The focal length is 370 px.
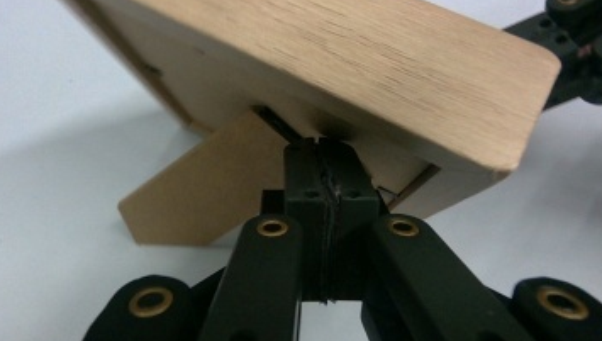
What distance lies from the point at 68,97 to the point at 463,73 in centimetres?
20.3

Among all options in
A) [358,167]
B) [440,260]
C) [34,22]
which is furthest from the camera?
[34,22]

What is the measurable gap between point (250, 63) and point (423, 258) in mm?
54

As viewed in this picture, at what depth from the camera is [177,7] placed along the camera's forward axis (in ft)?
0.267

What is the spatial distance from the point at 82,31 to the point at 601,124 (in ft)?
1.127

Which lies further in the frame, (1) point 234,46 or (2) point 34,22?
(2) point 34,22

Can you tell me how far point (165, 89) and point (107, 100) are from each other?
0.208 feet

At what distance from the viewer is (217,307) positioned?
0.170 ft

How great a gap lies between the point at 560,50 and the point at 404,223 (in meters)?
0.068

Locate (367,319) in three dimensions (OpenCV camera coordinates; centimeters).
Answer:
(1.4, 3.2, 8.0)

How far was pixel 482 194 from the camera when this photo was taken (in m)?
0.200

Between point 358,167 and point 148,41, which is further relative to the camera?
point 148,41

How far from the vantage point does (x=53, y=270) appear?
146mm

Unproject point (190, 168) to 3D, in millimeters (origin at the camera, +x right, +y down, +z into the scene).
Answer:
(-41, -1, 135)

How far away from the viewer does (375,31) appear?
0.230 feet

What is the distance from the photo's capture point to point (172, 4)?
8.2 centimetres

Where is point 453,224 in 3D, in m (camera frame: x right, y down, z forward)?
(0.075, 0.027, 0.187)

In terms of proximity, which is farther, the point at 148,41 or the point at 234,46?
the point at 148,41

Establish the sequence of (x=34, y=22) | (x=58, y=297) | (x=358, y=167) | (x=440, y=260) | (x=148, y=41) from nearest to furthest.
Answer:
(x=440, y=260) < (x=358, y=167) < (x=148, y=41) < (x=58, y=297) < (x=34, y=22)

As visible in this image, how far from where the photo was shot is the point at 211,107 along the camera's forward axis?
0.151 m

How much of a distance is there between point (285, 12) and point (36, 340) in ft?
0.479

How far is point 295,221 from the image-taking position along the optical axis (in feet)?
0.231

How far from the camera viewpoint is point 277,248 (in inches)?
2.53
